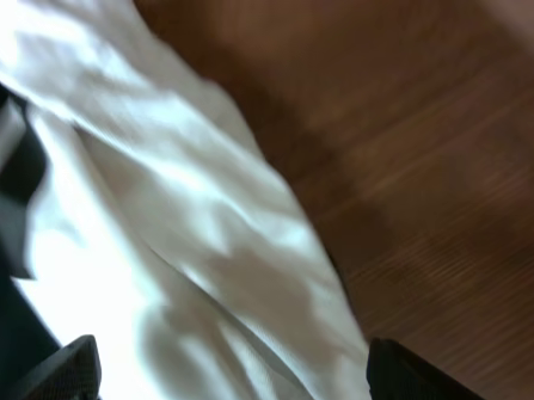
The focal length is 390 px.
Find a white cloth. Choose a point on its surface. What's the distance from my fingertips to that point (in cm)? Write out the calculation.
Where the fingertips would meet: pixel (241, 356), depth ≈ 9.5 cm
White cloth: pixel (180, 268), depth ≈ 12.1 cm
Forward = object depth − fingertip depth = 12.1 − 9.5 = 2.6 cm
Right of the fingertips ≈ -1.9 cm
Down from the fingertips ≈ -1.8 cm
Straight-line distance = √(forward² + right² + down²) = √(2.6² + (-1.9)² + (-1.8)²) = 3.7 cm
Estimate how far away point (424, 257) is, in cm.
16.3
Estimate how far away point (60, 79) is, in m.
0.137
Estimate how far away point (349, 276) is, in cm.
16.4
